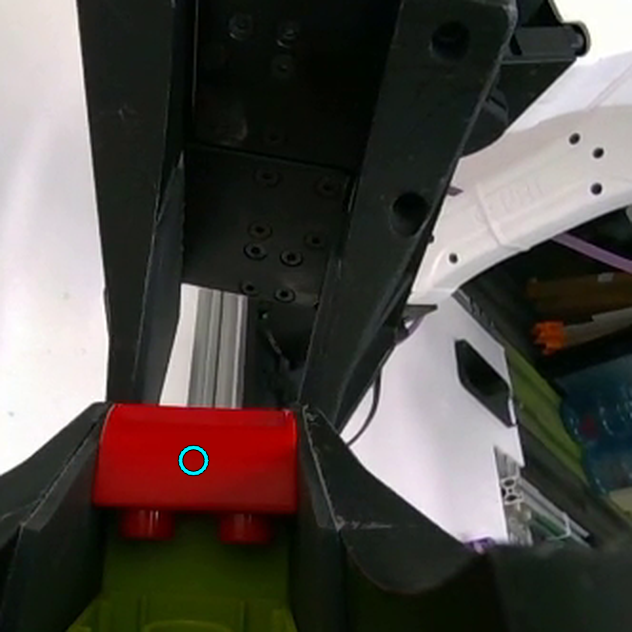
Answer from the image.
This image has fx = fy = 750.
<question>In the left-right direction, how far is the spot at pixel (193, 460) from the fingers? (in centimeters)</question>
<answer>Right by 0.2 centimetres.</answer>
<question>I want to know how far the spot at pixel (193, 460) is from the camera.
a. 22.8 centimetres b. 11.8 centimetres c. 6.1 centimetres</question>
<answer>b.</answer>
